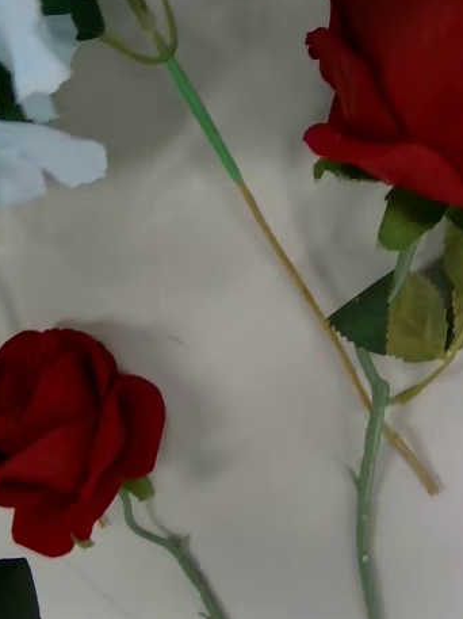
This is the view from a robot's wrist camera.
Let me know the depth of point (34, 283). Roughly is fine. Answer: 10 in
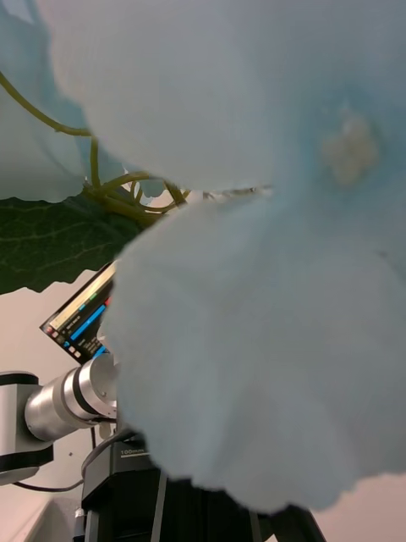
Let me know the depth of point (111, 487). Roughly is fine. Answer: 7 in
